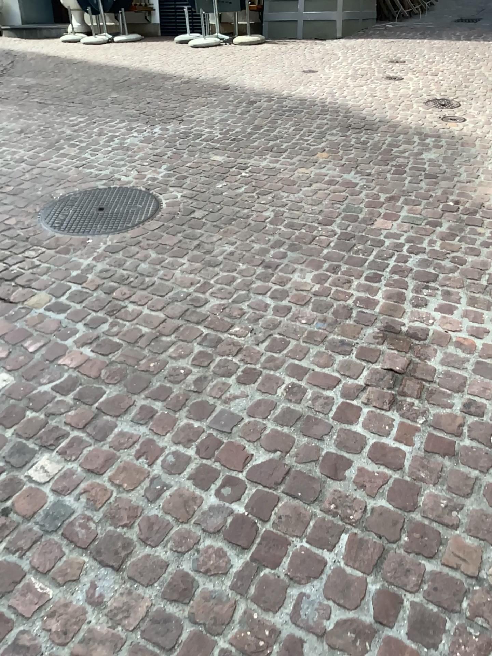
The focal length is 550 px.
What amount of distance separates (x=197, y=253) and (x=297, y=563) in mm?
1718

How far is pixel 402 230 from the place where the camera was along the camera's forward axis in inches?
115

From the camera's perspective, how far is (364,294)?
8.00 ft

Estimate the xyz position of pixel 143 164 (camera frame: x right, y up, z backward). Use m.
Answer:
(-0.72, 1.11, -3.90)

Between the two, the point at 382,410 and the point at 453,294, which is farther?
the point at 453,294

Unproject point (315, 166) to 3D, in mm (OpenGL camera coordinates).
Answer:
(475, 1044, -3721)

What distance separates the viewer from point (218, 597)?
1361 mm

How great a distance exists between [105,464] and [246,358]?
66 centimetres

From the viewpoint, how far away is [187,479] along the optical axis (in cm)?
165

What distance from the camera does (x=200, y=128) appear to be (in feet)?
15.0

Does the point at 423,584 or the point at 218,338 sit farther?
the point at 218,338

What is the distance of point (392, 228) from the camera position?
9.70ft

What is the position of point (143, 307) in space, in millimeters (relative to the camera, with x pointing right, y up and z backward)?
(-444, 58, -2408)

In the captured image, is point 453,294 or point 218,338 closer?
point 218,338

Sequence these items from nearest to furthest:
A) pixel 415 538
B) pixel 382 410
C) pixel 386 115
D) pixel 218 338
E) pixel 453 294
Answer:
pixel 415 538, pixel 382 410, pixel 218 338, pixel 453 294, pixel 386 115

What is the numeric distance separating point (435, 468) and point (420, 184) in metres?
2.26

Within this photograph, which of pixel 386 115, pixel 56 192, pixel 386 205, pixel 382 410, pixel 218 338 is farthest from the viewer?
pixel 386 115

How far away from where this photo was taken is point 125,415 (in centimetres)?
189

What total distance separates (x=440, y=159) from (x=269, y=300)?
210 centimetres

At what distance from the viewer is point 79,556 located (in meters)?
1.47

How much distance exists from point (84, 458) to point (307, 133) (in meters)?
3.37

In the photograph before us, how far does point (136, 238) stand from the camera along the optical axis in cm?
296

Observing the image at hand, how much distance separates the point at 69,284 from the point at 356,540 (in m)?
1.77
